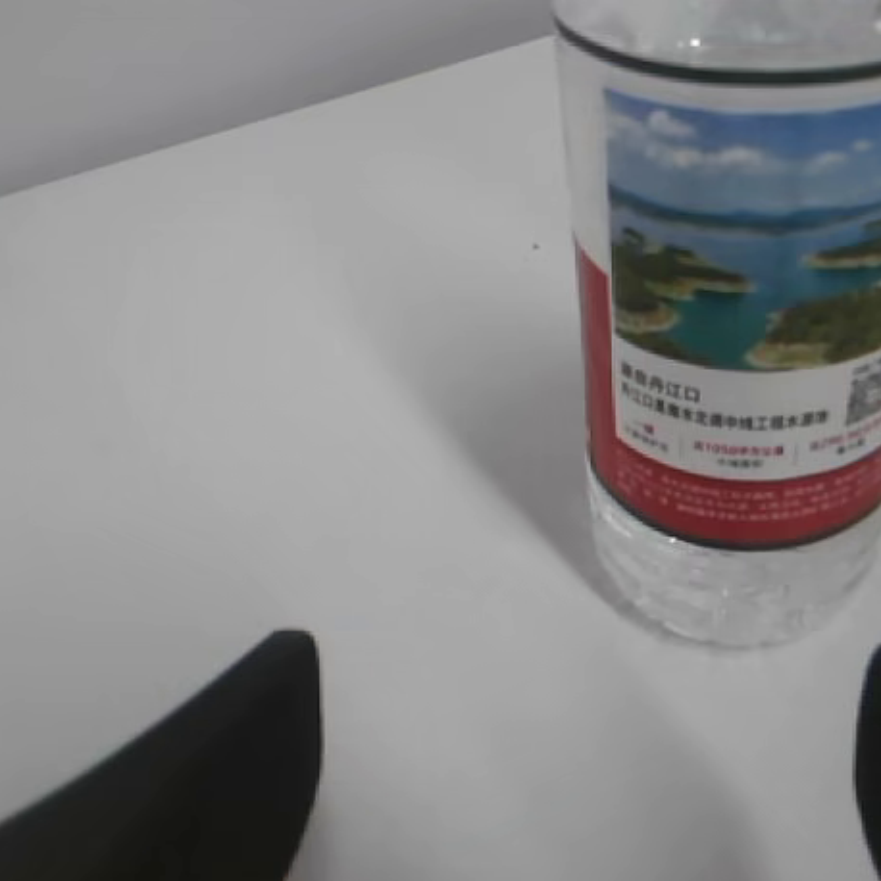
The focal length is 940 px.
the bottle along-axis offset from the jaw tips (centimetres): 2.6
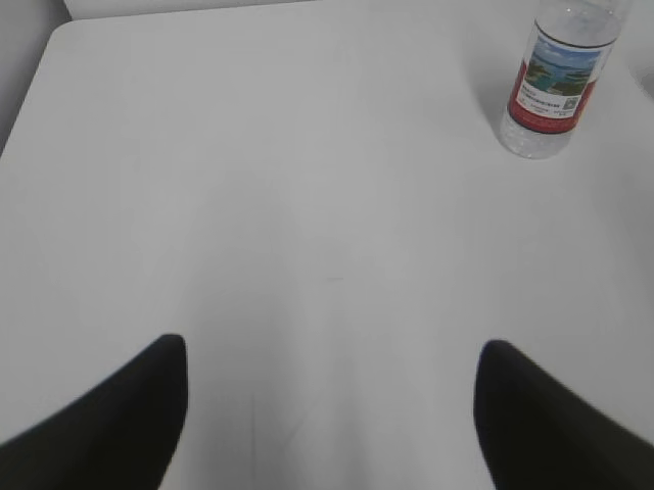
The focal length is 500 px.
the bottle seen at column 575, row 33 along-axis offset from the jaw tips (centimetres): 29.2
